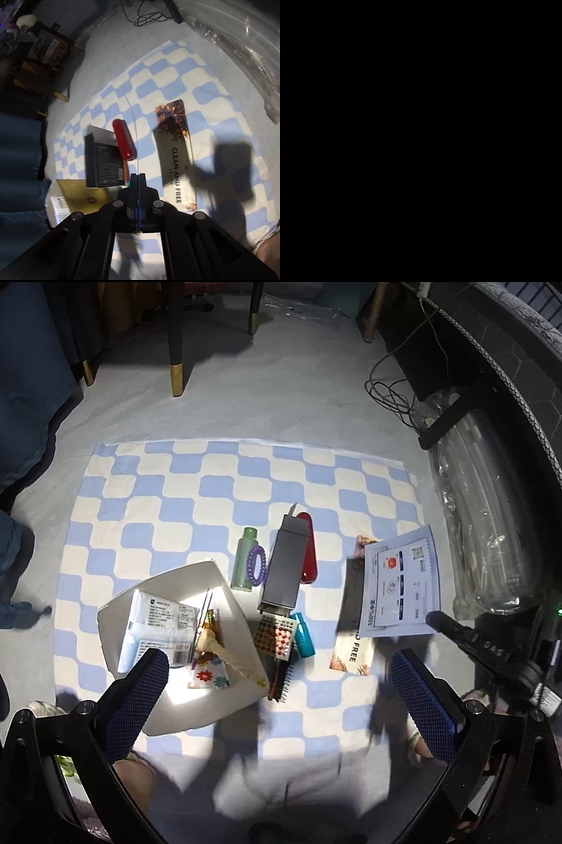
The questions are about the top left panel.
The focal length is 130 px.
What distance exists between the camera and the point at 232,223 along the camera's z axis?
7.72 inches

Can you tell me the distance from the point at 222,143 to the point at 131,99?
28.2 centimetres

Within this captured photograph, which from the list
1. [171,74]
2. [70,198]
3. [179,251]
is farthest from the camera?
[171,74]

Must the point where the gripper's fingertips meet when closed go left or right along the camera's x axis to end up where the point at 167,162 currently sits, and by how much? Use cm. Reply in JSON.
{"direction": "right", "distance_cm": 6.6}

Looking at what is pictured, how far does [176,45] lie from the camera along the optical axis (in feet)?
1.127

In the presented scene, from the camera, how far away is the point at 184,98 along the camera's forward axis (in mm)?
309

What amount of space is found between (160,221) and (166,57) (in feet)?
1.390

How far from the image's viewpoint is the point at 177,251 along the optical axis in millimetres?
41

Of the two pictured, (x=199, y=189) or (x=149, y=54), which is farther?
(x=149, y=54)

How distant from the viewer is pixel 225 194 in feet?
0.730

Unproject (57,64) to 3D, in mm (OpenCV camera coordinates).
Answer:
(-829, -775, 1000)

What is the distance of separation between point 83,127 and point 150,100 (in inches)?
11.37

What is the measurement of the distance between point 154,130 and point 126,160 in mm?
109

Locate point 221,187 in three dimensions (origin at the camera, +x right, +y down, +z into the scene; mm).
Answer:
(172, 98, 231)

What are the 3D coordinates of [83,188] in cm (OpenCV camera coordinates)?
(-13.5, 11.5, 28.6)

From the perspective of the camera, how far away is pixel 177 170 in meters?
0.288

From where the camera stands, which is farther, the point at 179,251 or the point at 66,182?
the point at 66,182

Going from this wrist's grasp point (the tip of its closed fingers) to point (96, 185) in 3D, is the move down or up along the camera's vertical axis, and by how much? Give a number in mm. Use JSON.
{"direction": "down", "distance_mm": 55}

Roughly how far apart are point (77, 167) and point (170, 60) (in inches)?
19.92

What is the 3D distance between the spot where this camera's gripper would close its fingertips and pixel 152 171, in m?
0.199

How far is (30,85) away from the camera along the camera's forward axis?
0.716 metres

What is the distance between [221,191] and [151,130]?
22.3 centimetres

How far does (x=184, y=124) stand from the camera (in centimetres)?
29.4

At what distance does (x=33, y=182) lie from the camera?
20.71 inches

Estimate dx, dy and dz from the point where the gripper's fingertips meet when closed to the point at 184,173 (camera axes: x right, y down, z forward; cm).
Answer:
(10.1, 3.3, 15.1)

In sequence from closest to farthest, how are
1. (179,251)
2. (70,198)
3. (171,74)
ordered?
(179,251) → (70,198) → (171,74)
